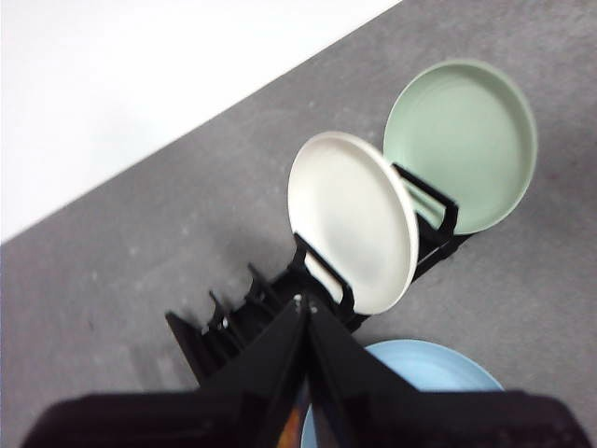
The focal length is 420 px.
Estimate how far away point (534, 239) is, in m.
0.509
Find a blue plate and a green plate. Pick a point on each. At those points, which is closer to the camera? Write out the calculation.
Blue plate: at (430, 366), depth ~ 43.9 cm
Green plate: at (461, 130), depth ~ 50.9 cm
Depths: 43.9 < 50.9
Closer to the camera: blue plate
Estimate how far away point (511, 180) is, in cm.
46.3
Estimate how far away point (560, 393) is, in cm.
40.1
